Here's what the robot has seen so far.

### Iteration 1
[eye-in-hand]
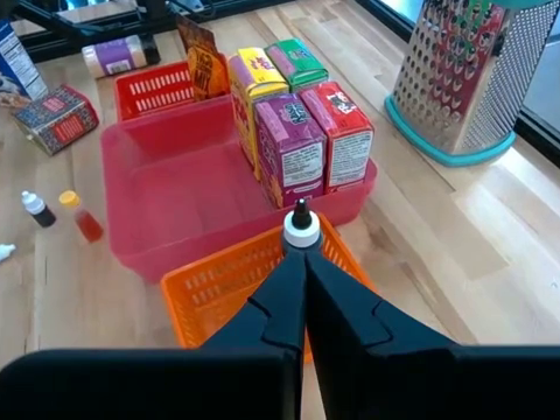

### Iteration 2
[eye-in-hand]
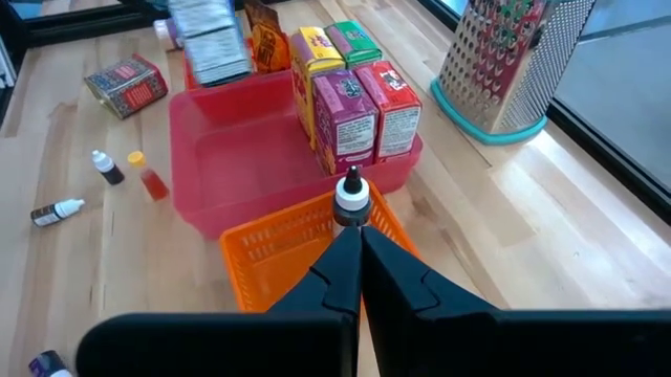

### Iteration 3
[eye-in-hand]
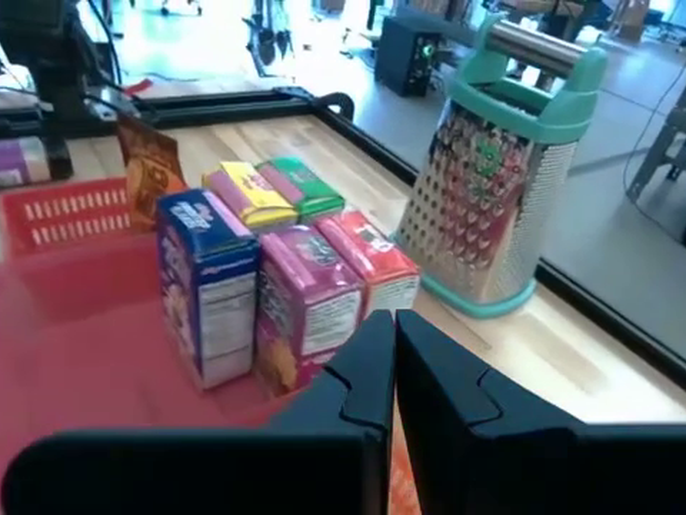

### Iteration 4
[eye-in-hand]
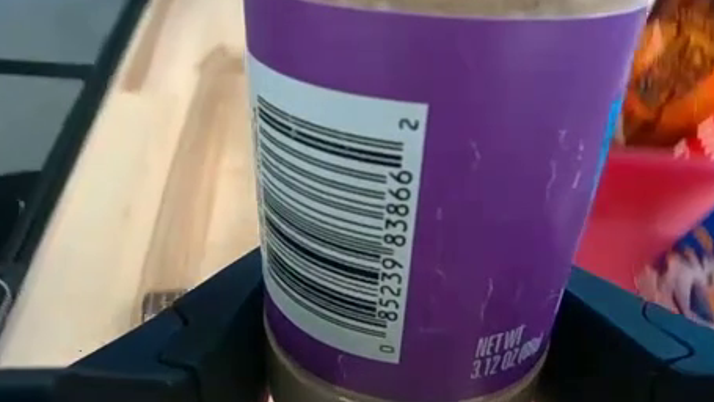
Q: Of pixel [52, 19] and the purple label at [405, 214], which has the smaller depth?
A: the purple label at [405, 214]
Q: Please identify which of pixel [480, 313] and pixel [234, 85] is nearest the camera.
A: pixel [480, 313]
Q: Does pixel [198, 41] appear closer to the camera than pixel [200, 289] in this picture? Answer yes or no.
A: no
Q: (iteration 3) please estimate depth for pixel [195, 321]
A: ~298 millimeters
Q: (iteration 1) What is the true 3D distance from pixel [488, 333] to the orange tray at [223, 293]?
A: ~236 millimeters
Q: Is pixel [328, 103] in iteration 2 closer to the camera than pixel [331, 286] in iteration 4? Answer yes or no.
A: no
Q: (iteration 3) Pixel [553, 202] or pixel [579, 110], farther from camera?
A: pixel [553, 202]
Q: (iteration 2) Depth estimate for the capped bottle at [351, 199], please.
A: ~276 millimeters
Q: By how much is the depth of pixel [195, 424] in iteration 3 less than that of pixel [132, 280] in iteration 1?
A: 55 millimeters
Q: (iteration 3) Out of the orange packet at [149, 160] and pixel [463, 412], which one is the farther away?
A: the orange packet at [149, 160]
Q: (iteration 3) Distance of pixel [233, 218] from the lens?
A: ~300 millimeters
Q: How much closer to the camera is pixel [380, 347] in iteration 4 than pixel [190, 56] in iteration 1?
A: 425 millimeters
